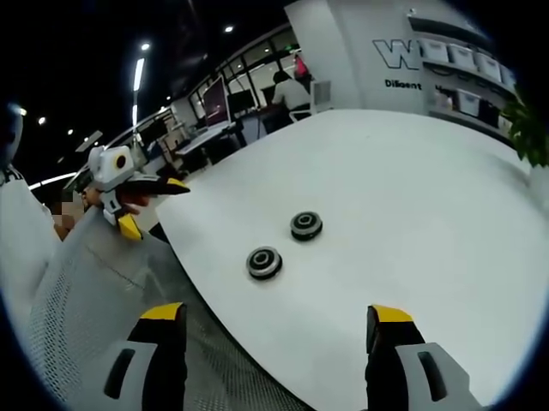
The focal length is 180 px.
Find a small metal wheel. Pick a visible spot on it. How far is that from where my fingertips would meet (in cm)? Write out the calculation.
Where the fingertips would meet: pixel (282, 300), depth ~ 12.5 cm
Small metal wheel: pixel (263, 263), depth ~ 20.4 cm
Ahead = object depth - fingertip depth = 20.4 - 12.5 = 7.9 cm
Right of the fingertips ~ -1.9 cm
Down from the fingertips ~ -0.9 cm
Distance = sqrt(ahead**2 + right**2 + down**2) = sqrt(7.9**2 + (-1.9)**2 + (-0.9)**2) = 8.2 cm
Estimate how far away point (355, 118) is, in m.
0.705
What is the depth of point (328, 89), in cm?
163.2
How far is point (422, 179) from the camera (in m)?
0.260
